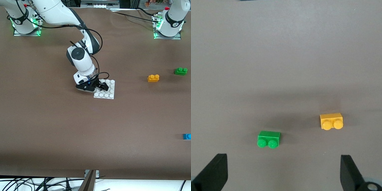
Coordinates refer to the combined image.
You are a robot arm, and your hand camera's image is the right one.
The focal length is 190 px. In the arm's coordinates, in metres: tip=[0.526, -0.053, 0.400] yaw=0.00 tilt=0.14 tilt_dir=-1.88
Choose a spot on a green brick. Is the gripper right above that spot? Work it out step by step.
Green brick: pixel (268, 140)
Spot straight below the gripper: (299, 77)
Error right in the picture ≈ -0.090 m
Error up in the picture ≈ -0.178 m
Picture right, in the arm's axes = (cos(yaw), sin(yaw)) = (cos(0.00), sin(0.00)) = (1.000, 0.000)
Picture up, in the arm's axes = (-sin(yaw), cos(yaw)) = (0.000, 1.000)
Move = error right · picture right + error up · picture up = -0.090 · (1.000, 0.000) + (-0.178) · (0.000, 1.000) = (-0.090, -0.178) m
Target = tip + move = (0.526, -0.053) + (-0.090, -0.178) = (0.436, -0.231) m
Length of the move = √((-0.090)² + (-0.178)²) = 0.199 m
Lined up (within 0.02 m)? 0.199 ≥ 0.02, so no
